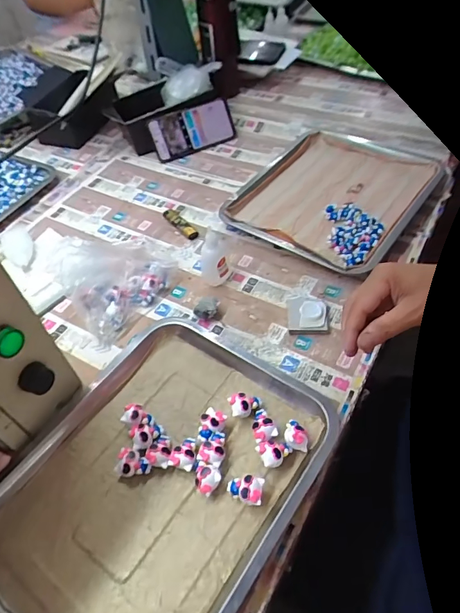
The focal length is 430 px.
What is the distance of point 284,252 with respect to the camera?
2.021 feet

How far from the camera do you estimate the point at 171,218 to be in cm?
68.5

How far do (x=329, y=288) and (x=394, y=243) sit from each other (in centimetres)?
11.8

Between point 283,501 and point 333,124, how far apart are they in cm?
64.5

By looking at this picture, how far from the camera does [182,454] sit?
435 mm

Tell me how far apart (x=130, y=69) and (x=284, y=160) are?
1.241 feet

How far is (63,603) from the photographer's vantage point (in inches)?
14.94

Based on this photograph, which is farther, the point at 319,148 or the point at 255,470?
the point at 319,148

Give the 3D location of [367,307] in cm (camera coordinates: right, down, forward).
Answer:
(13.0, 0.1, 40.8)

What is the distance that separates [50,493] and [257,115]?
27.62 inches

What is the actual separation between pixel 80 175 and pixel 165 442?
1.752ft

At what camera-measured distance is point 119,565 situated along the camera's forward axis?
396 mm

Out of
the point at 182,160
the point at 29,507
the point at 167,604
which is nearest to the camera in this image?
the point at 167,604

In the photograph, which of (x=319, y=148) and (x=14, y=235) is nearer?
(x=14, y=235)

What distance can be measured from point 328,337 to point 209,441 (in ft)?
0.639

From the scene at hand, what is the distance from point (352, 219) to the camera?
63.3cm

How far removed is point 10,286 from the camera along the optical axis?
0.387 meters

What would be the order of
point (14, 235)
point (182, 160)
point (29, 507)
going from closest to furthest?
point (29, 507), point (14, 235), point (182, 160)

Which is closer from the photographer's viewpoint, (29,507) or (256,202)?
(29,507)

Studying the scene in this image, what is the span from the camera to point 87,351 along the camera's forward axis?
556mm

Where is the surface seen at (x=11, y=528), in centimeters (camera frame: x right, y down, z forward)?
(-21.3, 21.6, 42.0)

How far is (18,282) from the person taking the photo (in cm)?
63.1

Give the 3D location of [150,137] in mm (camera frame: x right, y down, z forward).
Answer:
(-137, -292, 742)
